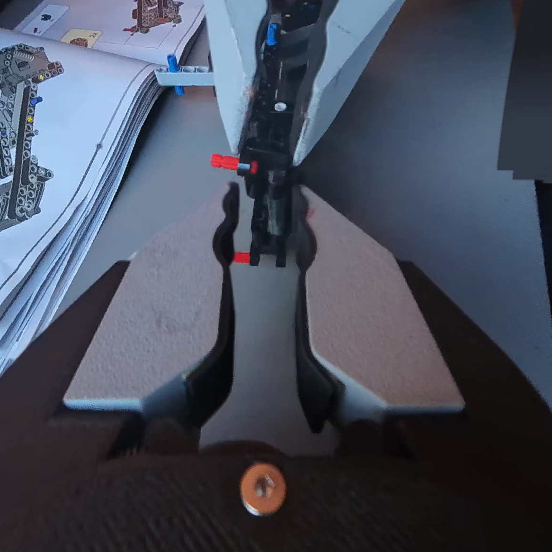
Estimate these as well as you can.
Which object, the long black lego assembly at pixel (270, 200) or the blue pin at pixel (172, 61), has more distance to the camera? Tell me briefly.

The blue pin lies farther out.

How distant is the open instruction booklet at pixel (10, 161) from the long black lego assembly at pixel (270, 200)? Tell me briefly.

approx 15.1 cm

Tell me the distance from the viewpoint to the open instruction booklet at pixel (10, 161). Tell me briefly.

About 18.9 cm from the camera.

What distance separates the point at (146, 63) from the camera? Tell me briefly.

21.1 cm.

